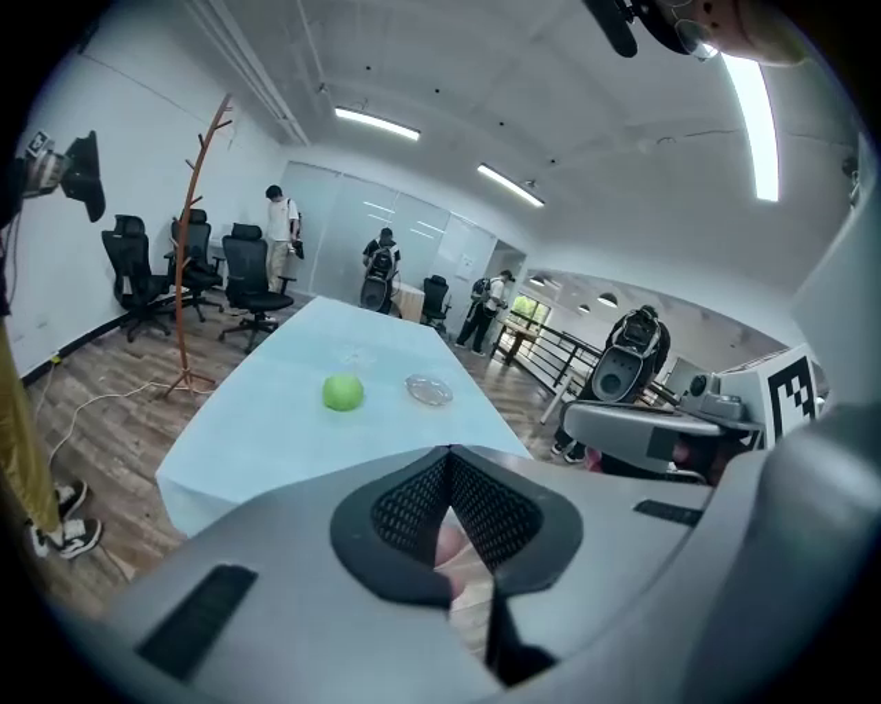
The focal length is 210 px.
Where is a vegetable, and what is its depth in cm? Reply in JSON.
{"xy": [344, 395], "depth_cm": 44.0}
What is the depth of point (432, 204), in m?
3.419
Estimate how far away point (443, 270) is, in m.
3.988
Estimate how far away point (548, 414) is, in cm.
224.1
